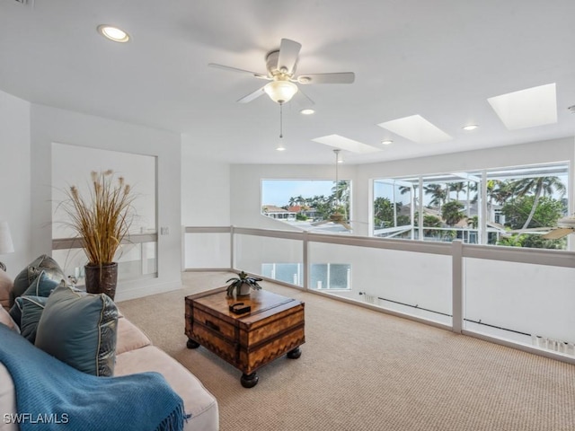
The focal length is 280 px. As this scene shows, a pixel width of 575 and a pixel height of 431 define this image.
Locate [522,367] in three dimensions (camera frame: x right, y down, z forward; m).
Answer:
(1.90, 1.23, 2.26)

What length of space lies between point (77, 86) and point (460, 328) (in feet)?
14.9

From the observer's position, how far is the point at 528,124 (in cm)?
397

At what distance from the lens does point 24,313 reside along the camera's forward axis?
4.68 feet

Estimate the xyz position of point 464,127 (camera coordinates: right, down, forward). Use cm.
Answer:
(254, -127, 403)

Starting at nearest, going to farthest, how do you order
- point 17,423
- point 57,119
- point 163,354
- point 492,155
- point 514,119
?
point 17,423, point 163,354, point 57,119, point 514,119, point 492,155

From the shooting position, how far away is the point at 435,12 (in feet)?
5.55

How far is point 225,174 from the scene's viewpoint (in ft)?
23.2

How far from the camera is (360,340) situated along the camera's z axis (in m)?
2.72

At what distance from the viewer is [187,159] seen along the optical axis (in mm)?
6395

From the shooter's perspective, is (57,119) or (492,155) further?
(492,155)

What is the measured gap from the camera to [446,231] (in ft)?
20.2

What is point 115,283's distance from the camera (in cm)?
327

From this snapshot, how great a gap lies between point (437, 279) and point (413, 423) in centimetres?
196

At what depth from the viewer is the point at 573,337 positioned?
2.59 metres

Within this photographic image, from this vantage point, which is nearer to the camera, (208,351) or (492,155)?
(208,351)

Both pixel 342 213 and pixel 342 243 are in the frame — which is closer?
pixel 342 243

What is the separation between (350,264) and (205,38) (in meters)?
3.55

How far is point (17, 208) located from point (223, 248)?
327 cm

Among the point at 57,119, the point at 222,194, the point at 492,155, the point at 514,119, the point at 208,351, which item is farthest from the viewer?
the point at 222,194

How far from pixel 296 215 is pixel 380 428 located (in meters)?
6.06

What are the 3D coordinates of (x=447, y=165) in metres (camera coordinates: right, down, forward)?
(3.42, -1.06, 5.96)

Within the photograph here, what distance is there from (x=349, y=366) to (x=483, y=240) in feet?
15.6
